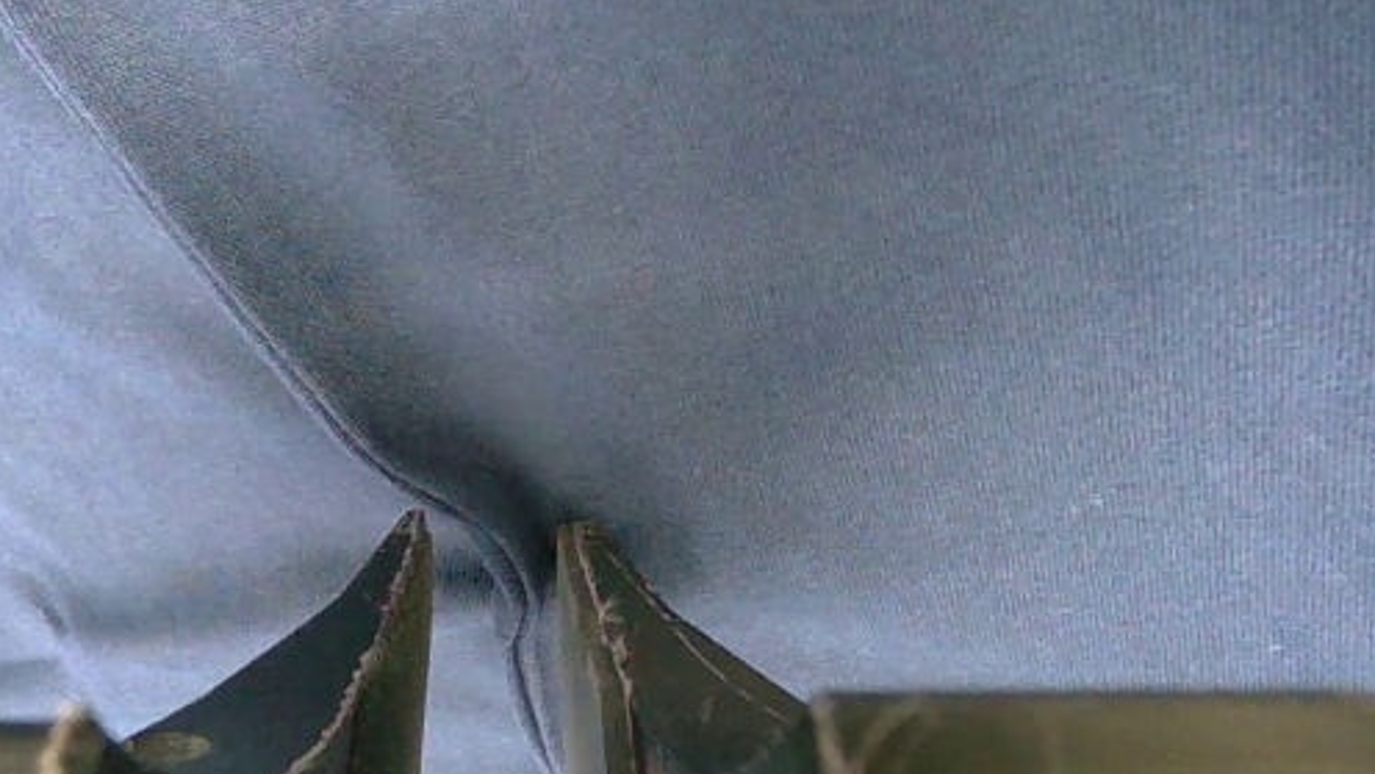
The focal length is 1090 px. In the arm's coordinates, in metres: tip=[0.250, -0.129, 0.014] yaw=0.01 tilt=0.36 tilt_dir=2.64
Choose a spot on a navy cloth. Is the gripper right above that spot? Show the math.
Navy cloth: at (747, 142)
Spot straight below the gripper: (507, 521)
Error right in the image ~ 0.025 m
Error up in the image ~ 0.061 m
Image right, in the arm's axes = (cos(yaw), sin(yaw)) = (cos(0.01), sin(0.01)) = (1.000, 0.010)
Image up, in the arm's axes = (-sin(yaw), cos(yaw)) = (-0.010, 1.000)
Move = error right * image right + error up * image up = 0.025 * (1.000, 0.010) + 0.061 * (-0.010, 1.000) = (0.024, 0.061) m
Goal = tip + move = (0.250, -0.129) + (0.024, 0.061) = (0.274, -0.068) m
Distance to move = sqrt(0.024**2 + 0.061**2) = 0.066 m
Lined up (within 0.02 m)? 0.066 >= 0.02, so no
